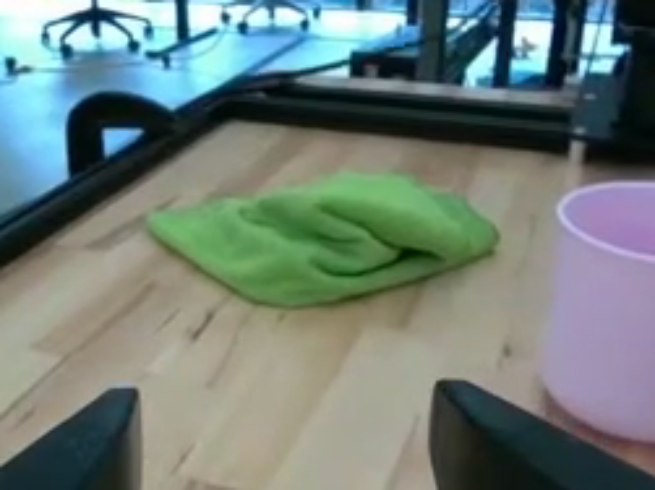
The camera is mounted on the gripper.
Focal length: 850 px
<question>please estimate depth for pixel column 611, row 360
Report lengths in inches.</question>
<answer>Roughly 14.1 in from the viewpoint.</answer>
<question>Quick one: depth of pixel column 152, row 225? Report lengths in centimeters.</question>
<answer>Close to 55.3 cm.</answer>
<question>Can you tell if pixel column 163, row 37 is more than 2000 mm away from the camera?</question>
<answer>Yes</answer>
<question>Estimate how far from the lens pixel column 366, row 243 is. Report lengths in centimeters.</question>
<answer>Close to 47.9 cm.</answer>
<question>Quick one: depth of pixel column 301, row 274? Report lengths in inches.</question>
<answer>Estimated at 18.5 in.</answer>
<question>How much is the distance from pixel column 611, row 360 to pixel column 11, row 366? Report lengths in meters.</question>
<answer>It comes to 0.276 m.</answer>
